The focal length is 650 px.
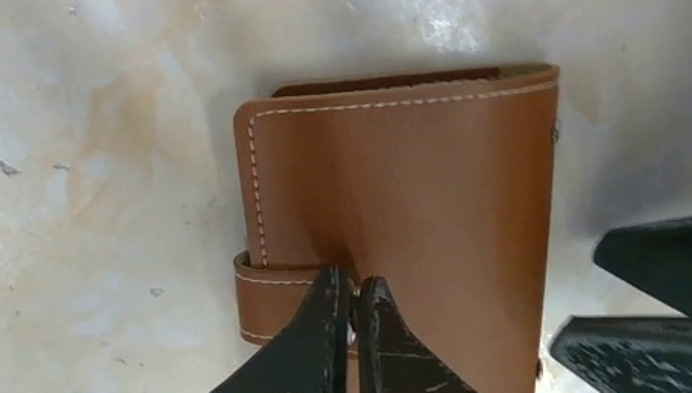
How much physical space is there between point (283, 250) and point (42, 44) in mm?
70

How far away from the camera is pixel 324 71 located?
0.508 ft

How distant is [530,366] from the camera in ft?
0.603

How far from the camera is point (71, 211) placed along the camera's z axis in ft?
0.506

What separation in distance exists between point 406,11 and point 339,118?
3.1 centimetres

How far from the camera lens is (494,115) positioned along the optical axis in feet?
0.493

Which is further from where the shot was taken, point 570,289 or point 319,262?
point 570,289

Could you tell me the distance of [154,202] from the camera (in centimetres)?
15.8

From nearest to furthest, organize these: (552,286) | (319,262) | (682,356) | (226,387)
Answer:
(226,387) → (682,356) → (319,262) → (552,286)

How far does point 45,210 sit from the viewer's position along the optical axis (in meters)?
0.153

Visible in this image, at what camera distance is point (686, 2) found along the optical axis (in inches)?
6.65

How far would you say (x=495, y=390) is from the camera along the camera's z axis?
0.180 m

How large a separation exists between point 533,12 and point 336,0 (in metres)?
0.050

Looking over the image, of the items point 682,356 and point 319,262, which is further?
point 319,262

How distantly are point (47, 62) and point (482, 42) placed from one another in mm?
101

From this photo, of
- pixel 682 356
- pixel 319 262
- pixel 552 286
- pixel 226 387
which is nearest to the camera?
pixel 226 387

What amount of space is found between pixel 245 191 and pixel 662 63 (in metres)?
0.116

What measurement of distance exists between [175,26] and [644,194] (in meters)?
0.139

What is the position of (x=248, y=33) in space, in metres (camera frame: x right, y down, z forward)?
(-0.022, -0.037, 0.148)

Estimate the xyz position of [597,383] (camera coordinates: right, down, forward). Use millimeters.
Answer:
(61, 45, 156)

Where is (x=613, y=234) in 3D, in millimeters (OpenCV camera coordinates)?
(75, 11, 182)

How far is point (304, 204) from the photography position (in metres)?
0.153

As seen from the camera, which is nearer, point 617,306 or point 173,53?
point 173,53
